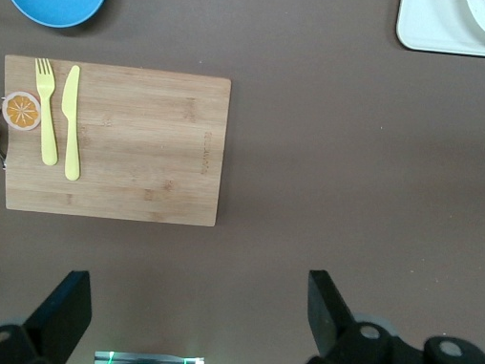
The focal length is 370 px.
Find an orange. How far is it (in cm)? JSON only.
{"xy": [20, 106], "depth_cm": 54.0}
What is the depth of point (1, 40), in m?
0.534
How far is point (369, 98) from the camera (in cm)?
58.5
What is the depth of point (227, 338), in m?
0.658
